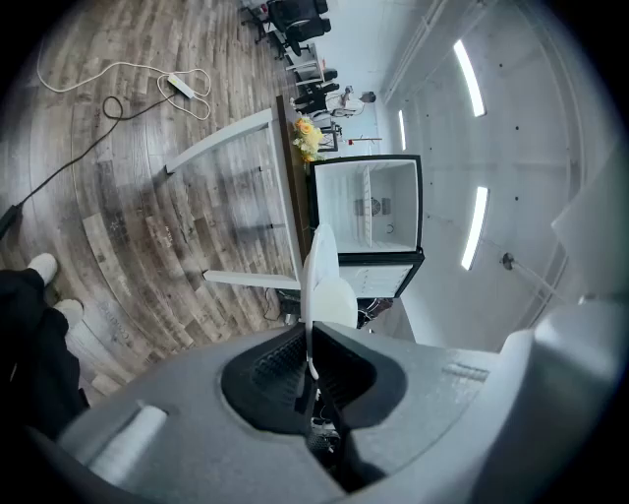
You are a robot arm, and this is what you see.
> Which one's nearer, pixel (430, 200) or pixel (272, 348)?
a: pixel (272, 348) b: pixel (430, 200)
a: pixel (272, 348)
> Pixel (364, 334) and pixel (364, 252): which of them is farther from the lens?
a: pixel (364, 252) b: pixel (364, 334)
a: pixel (364, 252)
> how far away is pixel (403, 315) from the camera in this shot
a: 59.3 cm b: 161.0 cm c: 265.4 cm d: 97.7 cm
c: 265.4 cm
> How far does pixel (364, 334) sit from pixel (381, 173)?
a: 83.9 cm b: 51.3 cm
a: 83.9 cm
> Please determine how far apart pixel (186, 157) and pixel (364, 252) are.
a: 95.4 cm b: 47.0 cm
a: 95.4 cm
